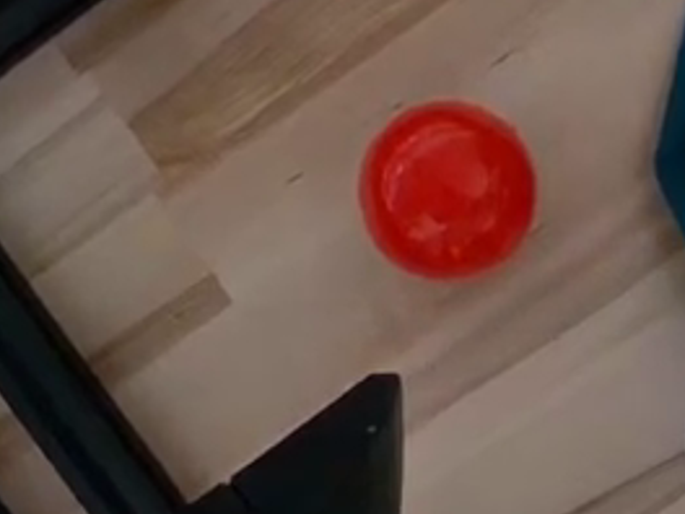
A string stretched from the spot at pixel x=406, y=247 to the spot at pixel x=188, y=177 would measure 9 cm.
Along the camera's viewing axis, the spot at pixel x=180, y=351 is 30 cm out.
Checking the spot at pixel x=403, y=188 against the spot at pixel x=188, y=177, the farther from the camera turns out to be the spot at pixel x=188, y=177.
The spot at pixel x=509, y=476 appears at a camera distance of 29 cm.
